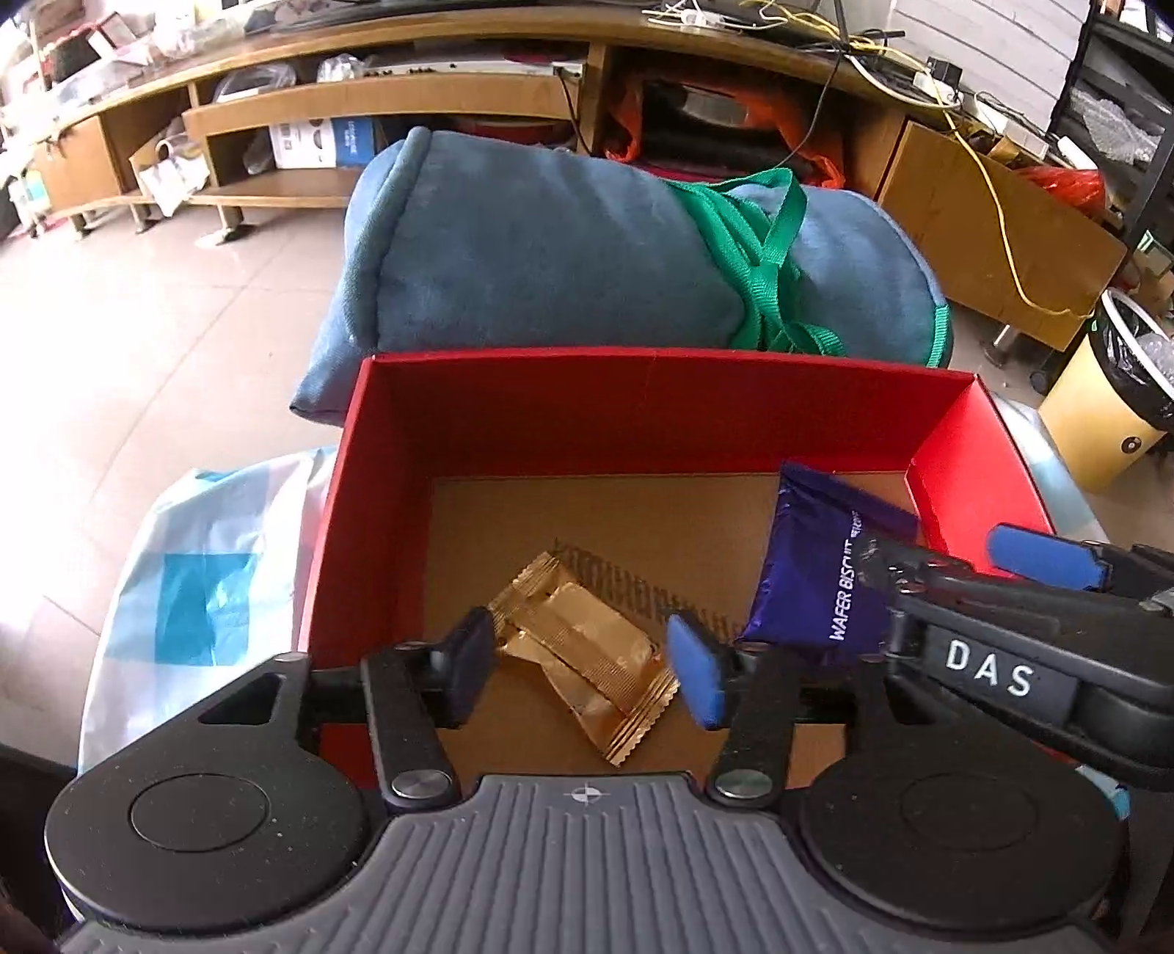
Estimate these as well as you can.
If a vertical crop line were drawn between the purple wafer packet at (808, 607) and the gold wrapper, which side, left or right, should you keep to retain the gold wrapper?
left
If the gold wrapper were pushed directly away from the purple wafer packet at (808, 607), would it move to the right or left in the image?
left
